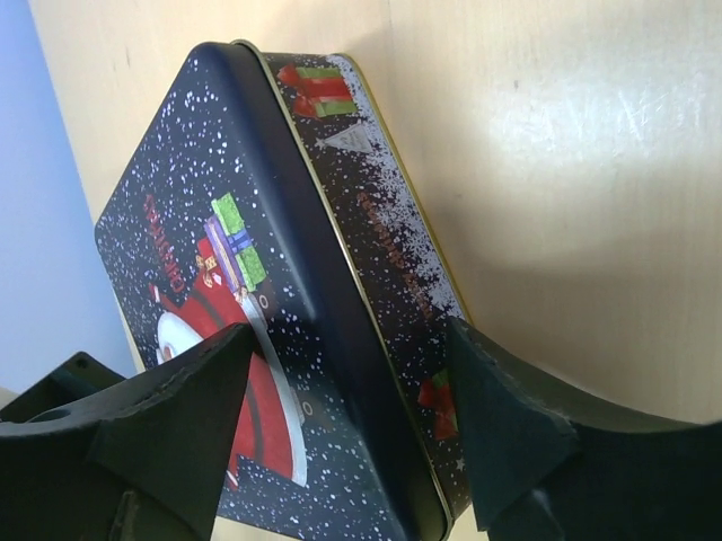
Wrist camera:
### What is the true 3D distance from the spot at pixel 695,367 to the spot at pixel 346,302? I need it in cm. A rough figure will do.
About 9cm.

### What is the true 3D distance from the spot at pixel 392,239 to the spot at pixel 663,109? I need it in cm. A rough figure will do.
About 8cm.

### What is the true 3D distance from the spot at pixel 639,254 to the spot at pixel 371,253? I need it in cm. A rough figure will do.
About 7cm.

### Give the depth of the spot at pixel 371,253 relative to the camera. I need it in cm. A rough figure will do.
About 14cm.

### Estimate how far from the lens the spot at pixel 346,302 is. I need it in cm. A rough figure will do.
About 13cm.

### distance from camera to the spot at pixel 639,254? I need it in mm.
About 114mm.

